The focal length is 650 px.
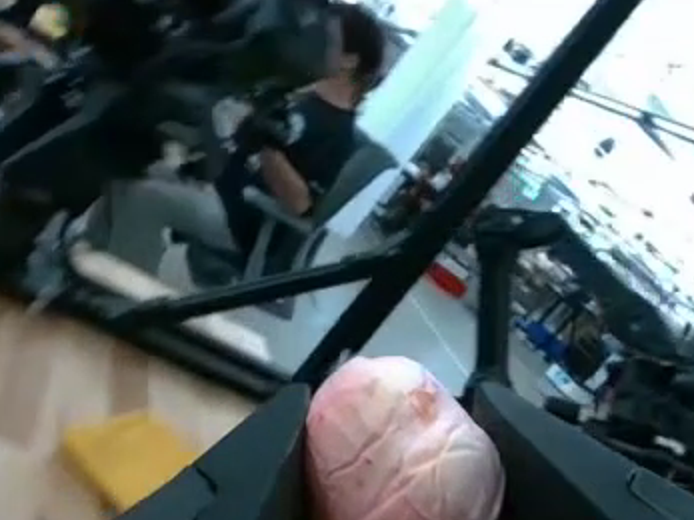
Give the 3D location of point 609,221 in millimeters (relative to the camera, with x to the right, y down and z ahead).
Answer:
(1717, -251, 4275)

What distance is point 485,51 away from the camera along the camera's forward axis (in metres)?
4.130

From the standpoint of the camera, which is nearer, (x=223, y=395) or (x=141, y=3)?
(x=141, y=3)

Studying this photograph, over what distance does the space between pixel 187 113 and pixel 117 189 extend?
0.103 metres

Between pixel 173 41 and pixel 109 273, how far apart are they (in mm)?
326

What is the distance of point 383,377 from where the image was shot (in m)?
0.093

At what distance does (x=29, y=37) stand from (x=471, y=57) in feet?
10.099

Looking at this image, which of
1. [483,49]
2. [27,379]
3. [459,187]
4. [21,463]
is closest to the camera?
[21,463]

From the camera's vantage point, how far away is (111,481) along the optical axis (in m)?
0.472

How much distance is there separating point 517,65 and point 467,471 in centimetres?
445.4

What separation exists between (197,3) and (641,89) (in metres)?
4.433

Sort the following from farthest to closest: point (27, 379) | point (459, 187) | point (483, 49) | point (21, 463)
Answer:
point (483, 49) → point (459, 187) → point (27, 379) → point (21, 463)

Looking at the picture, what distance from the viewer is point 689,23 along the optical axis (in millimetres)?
3865

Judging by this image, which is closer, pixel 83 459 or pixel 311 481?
pixel 311 481

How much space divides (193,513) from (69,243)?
65.6cm

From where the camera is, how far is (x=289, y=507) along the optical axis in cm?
7.9

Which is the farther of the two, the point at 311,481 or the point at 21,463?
the point at 21,463

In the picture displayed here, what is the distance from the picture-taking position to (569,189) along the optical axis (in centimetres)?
444.1

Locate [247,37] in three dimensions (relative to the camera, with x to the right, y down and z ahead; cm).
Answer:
(-6.6, -14.5, 43.4)

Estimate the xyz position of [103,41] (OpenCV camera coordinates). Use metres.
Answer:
(-0.177, -0.158, 0.478)

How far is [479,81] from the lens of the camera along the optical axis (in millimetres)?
4190

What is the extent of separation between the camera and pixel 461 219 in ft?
2.276

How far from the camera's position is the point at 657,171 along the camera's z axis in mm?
4107
